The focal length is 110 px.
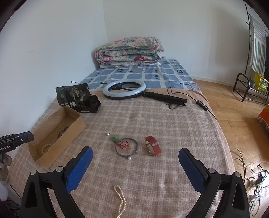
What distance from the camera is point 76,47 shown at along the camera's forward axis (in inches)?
30.76

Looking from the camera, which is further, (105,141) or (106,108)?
(106,108)

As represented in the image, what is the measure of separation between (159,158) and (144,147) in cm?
6.1

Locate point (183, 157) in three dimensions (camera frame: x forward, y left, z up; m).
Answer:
(0.087, -0.048, -0.047)

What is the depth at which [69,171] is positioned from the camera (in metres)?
0.059

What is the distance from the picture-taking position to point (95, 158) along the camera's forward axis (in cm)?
28.7

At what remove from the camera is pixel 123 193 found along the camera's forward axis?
203mm

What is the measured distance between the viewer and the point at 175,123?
0.379 meters

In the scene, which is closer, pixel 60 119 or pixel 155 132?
pixel 155 132

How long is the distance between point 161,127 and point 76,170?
1.115ft

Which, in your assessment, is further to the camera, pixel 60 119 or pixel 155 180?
pixel 60 119

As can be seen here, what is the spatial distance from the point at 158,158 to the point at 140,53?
105.9cm

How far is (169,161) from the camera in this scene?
26.4cm

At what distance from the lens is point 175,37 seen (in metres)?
1.196

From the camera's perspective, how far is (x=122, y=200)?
0.186 metres

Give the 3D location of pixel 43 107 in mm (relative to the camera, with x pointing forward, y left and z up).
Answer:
(524, 616, 26)

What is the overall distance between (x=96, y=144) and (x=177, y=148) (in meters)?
0.267
